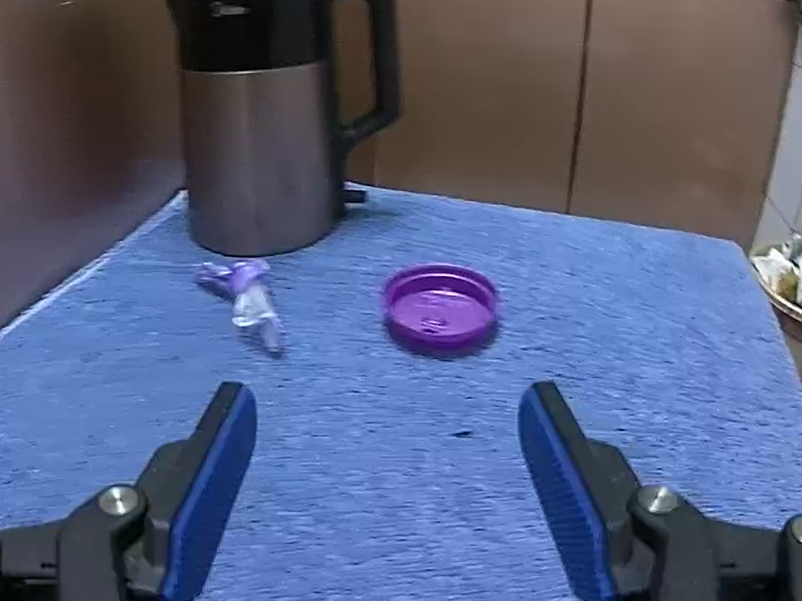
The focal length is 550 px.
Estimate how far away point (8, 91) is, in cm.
35.0
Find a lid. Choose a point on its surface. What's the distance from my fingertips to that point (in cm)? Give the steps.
Where the fingertips would meet: pixel (387, 388), depth ≈ 13.1 cm
Lid: pixel (438, 309), depth ≈ 40.6 cm
Ahead = object depth - fingertip depth = 40.6 - 13.1 = 27.5 cm
Right of the fingertips ≈ 3.7 cm
Down from the fingertips ≈ 1.3 cm
Distance = √(ahead² + right² + down²) = √(27.5² + 3.7² + 1.3²) = 27.8 cm
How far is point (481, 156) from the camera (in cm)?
120.1
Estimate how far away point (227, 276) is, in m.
0.417
